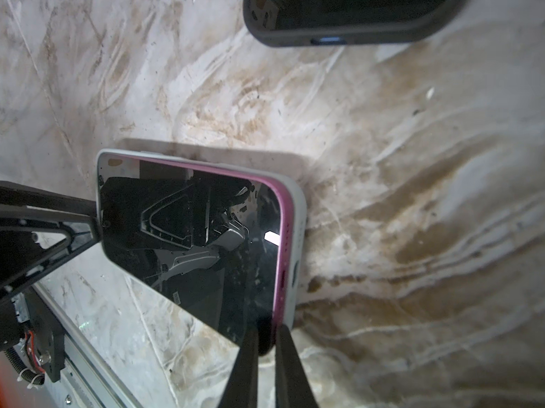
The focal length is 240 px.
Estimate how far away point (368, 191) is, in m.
0.084
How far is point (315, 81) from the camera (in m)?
0.090
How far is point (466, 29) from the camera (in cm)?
6.6
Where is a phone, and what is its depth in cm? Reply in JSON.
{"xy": [287, 21], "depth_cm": 8.4}
